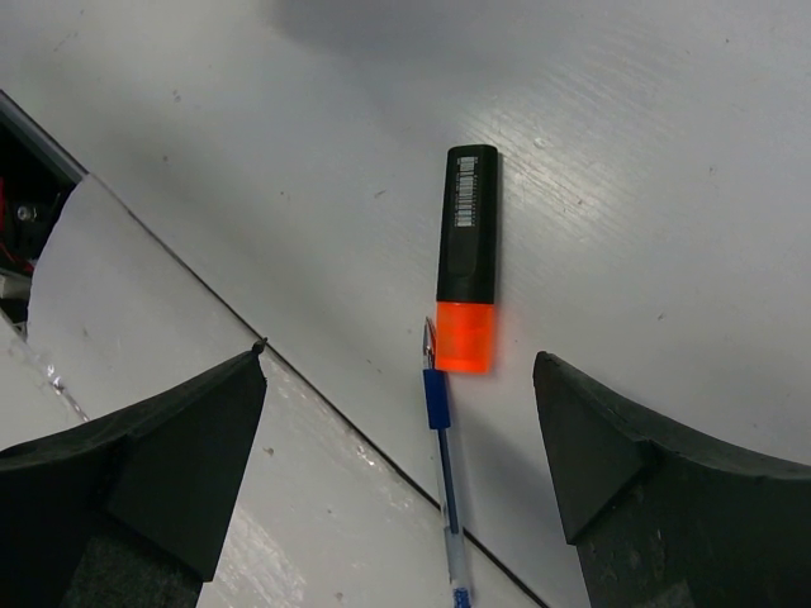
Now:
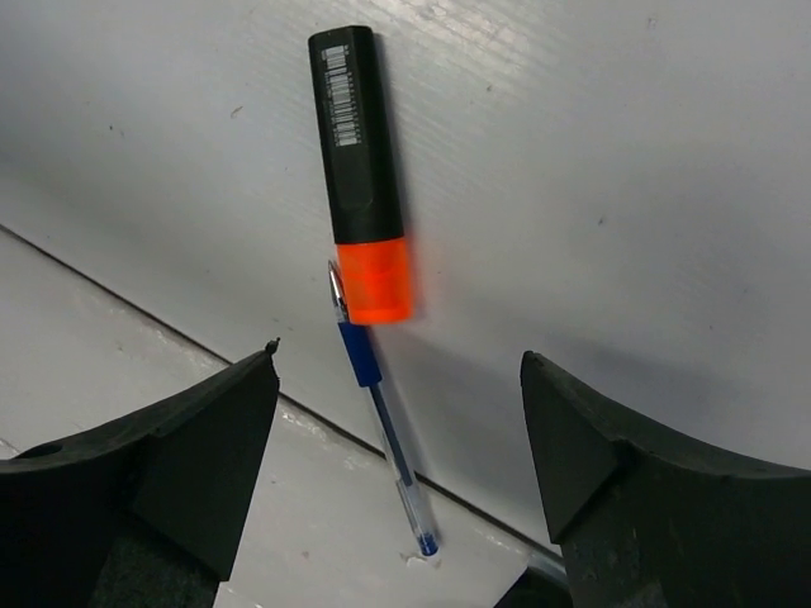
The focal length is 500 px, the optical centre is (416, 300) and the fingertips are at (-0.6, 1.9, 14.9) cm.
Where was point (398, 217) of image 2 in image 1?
[492, 289]
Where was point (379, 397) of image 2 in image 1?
[444, 443]
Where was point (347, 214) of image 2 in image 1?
[452, 278]
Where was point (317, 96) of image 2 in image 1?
[447, 189]
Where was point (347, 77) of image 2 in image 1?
[473, 178]
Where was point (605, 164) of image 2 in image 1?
[667, 269]
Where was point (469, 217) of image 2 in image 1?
[549, 298]
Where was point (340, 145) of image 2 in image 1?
[457, 225]
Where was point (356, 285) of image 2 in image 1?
[446, 337]
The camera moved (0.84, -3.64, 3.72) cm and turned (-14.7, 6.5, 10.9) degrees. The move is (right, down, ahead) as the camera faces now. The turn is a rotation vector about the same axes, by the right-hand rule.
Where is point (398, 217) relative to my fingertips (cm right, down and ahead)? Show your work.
In image 1: (492, 289)
Lens distortion: small
Corrected for the turn = (492, 289) rotated by (14.7, -6.5, -10.9) degrees = (421, 149)
Parallax in y = 149 - 217 = -68 px
Pixels from centre = 149 - 300 = -151 px
Depth = (focal length * move down - pixels from centre * move ahead) / parallax = (500 * (-3.64) - (-151) * 3.72) / (-68) = (-1820 - (-561.72)) / (-68) = -1258.28 / (-68) = 18.5 cm
Right of the camera = (x - centre x) * depth / focal length = (398 - 416) * 18.5 / 500 = -0.7 cm
Down from the camera = (y - centre y) * depth / focal length = (217 - 300) * 18.5 / 500 = -3.1 cm
From the fingertips = (right, down, depth) - fingertips = (-0.7, -3.1, 18.5) - (-0.6, 1.9, 14.9) = (-0.1, -5.0, 3.6) cm
Between the fingers? no
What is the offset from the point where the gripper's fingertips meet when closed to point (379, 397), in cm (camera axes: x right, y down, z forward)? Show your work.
In image 1: (444, 443)
Lens distortion: small
Corrected for the turn = (444, 443) rotated by (14.7, -6.5, -10.9) degrees = (401, 309)
Parallax in y = 309 - 397 = -88 px
Pixels from centre = 309 - 300 = 9 px
Depth = (focal length * move down - pixels from centre * move ahead) / parallax = (500 * (-3.64) - 9 * 3.72) / (-88) = (-1820 - 33.48) / (-88) = -1853.48 / (-88) = 21.1 cm
Right of the camera = (x - centre x) * depth / focal length = (379 - 416) * 21.1 / 500 = -1.6 cm
Down from the camera = (y - centre y) * depth / focal length = (397 - 300) * 21.1 / 500 = 4.1 cm
From the fingertips = (right, down, depth) - fingertips = (-1.6, 4.1, 21.1) - (-0.6, 1.9, 14.9) = (-1.0, 2.2, 6.2) cm
Between the fingers? no
